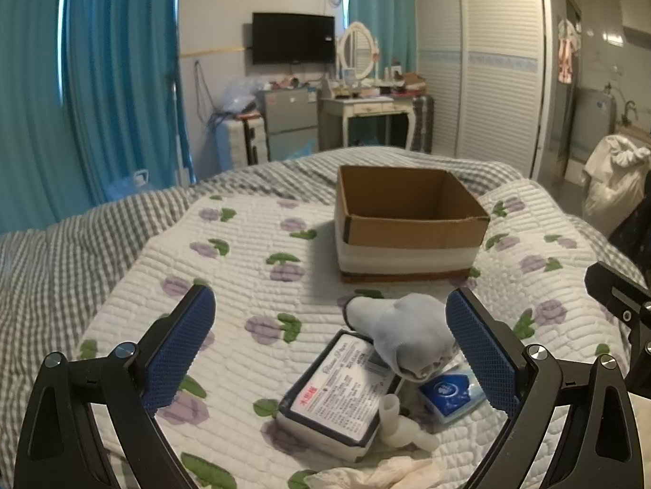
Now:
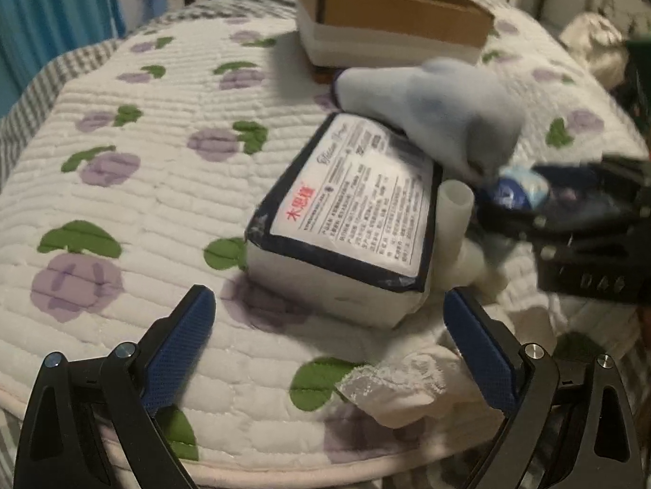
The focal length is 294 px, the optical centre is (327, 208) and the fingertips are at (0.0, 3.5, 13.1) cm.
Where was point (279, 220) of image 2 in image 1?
[295, 404]
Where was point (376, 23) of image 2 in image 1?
[388, 242]
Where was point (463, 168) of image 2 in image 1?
[403, 375]
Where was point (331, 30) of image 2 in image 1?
[354, 248]
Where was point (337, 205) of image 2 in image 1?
[327, 399]
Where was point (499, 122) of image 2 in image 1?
[421, 347]
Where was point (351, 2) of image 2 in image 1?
[369, 227]
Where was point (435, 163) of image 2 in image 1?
[395, 373]
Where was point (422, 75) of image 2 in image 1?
[389, 311]
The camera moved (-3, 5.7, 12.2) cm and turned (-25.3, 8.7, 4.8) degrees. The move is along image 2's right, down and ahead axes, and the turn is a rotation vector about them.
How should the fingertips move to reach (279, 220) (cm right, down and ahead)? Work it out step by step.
Match in image 1: (295, 404)
Lens distortion: too large to triangulate
Estimated depth ≈ 12.5 cm
Right of the camera = (x - centre x) * depth / focal length = (279 - 327) * 12.5 / 294 = -2.0 cm
Down from the camera = (y - centre y) * depth / focal length = (220 - 208) * 12.5 / 294 = 0.5 cm
Offset = (right, down, depth) - fingertips = (-2.0, 0.5, 12.5) - (0.0, 3.5, 13.1) = (-2.0, -3.0, -0.6) cm
If I closed now, would that point be between the fingertips? no
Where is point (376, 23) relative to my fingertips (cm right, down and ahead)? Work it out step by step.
Match in image 1: (388, 242)
Lens distortion: too large to triangulate
Estimated depth ≈ 24.3 cm
Right of the camera ≈ 4.8 cm
Down from the camera ≈ -18.1 cm
Offset = (right, down, depth) - fingertips = (4.8, -18.1, 24.3) - (0.0, 3.5, 13.1) = (4.8, -21.6, 11.2) cm
If I closed now, would that point be between the fingertips? no
